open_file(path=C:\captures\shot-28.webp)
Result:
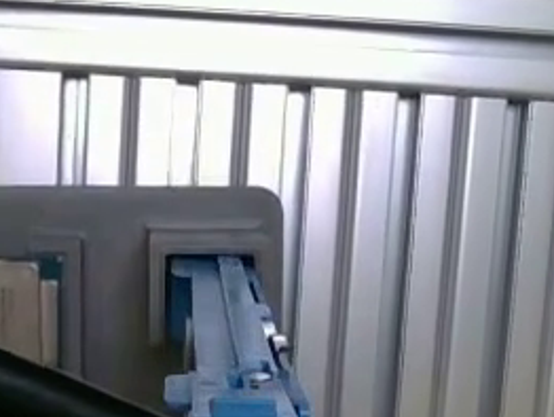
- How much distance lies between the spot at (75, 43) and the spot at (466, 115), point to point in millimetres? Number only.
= 144
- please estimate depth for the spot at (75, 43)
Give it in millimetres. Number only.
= 290
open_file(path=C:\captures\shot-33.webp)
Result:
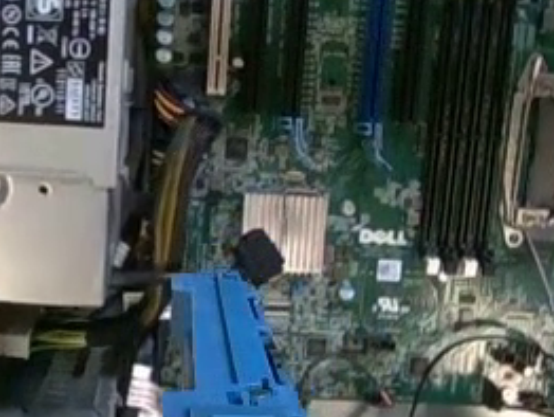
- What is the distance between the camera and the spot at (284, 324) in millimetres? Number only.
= 463
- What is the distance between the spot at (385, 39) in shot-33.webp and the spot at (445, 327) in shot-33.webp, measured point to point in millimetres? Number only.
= 162
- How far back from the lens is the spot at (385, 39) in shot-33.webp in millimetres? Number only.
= 439
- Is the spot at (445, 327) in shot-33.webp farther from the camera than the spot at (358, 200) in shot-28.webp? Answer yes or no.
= Yes.
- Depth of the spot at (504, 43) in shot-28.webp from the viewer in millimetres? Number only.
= 316
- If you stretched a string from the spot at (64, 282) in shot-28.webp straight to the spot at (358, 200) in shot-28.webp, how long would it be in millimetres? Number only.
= 110
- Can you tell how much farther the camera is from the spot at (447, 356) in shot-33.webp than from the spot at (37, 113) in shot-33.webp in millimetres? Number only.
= 196
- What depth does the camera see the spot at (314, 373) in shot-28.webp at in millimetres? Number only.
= 308
